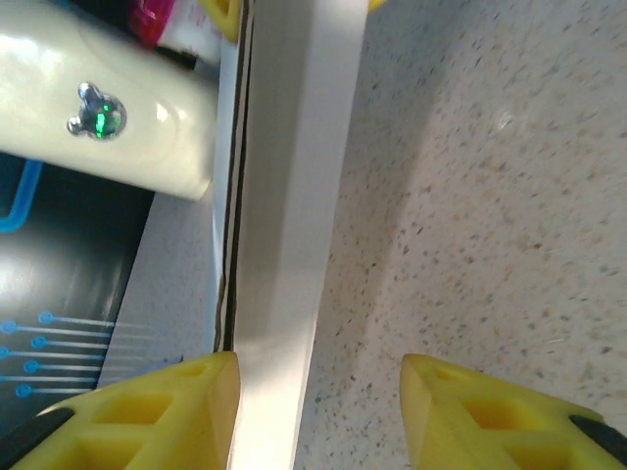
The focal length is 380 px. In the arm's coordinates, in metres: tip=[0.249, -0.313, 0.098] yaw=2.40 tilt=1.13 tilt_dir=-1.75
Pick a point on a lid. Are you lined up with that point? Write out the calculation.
Lid: at (149, 15)
Going straight down, the gripper lands at: (488, 382)
Error right in the image ~ -0.196 m
Error up in the image ~ 0.299 m
Image right, in the arm's axes = (cos(yaw), sin(yaw)) = (cos(2.40), sin(2.40)) = (-0.737, 0.675)
Image up, in the arm's axes = (-sin(yaw), cos(yaw)) = (-0.675, -0.737)
Move = error right * image right + error up * image up = -0.196 * (-0.737, 0.675) + 0.299 * (-0.675, -0.737) = (-0.057, -0.353) m
New position = tip + move = (0.249, -0.313) + (-0.057, -0.353) = (0.192, -0.666) m
Distance to move = sqrt((-0.057)**2 + (-0.353)**2) = 0.358 m
Lined up (within 0.02 m)? 0.358 >= 0.02, so no
